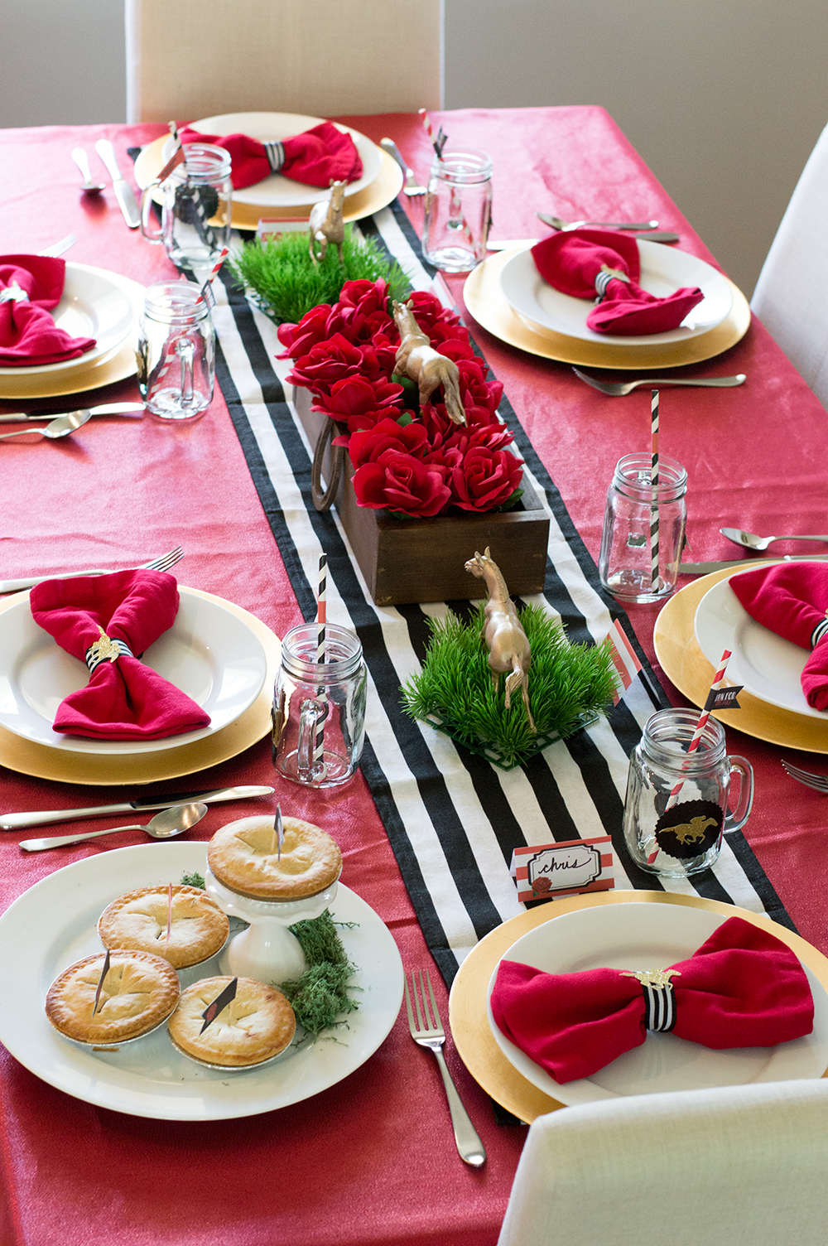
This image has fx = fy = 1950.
(1) How long is the red cloth napkin at [614, 1002]?
A) 0.48 m B) 0.24 m
Solution: B) 0.24 m
(2) Which of the wooden box planter and the white dinner plate at [652, 282] is the camera farther from?
A) the wooden box planter B) the white dinner plate
Solution: B) the white dinner plate
(3) Let me know the depth of the red cloth napkin at [614, 1002].
A) 0.74 m B) 0.37 m C) 1.48 m D) 2.98 m
Solution: C) 1.48 m
